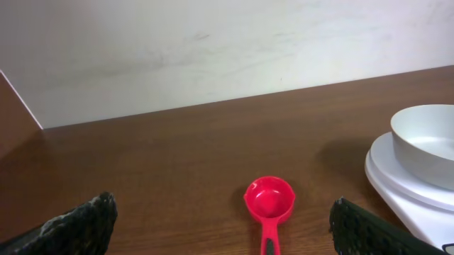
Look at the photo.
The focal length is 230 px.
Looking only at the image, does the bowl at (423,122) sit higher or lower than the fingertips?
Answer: higher
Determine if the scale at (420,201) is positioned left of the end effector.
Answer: no
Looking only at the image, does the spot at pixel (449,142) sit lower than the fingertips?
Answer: no
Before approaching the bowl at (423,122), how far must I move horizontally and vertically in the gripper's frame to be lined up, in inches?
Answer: 10 right and 2 down
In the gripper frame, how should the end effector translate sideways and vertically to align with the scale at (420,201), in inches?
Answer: 8 right and 4 down
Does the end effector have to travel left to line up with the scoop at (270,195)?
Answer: no
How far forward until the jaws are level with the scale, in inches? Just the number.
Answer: 4
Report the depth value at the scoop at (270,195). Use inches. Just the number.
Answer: 12
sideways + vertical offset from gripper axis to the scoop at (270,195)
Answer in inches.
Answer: 2 right and 6 down
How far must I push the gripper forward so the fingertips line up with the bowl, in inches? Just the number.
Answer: 8
